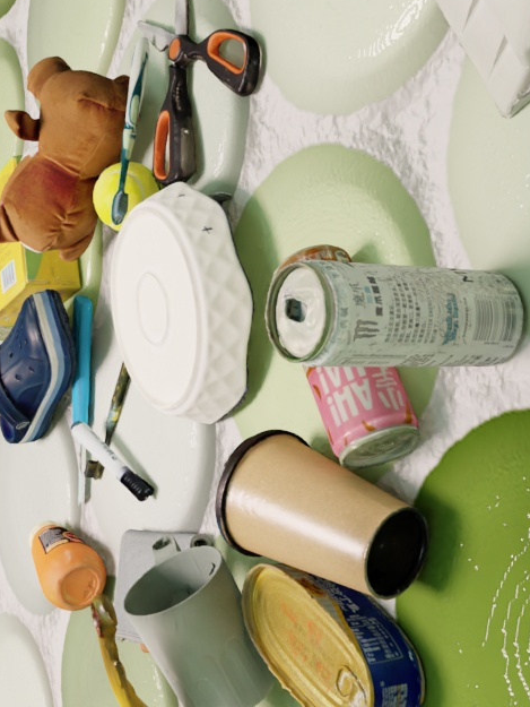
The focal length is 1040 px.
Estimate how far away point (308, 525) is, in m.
0.65
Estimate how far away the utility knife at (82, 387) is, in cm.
110.0
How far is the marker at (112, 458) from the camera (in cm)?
101.3
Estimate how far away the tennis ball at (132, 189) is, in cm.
96.8
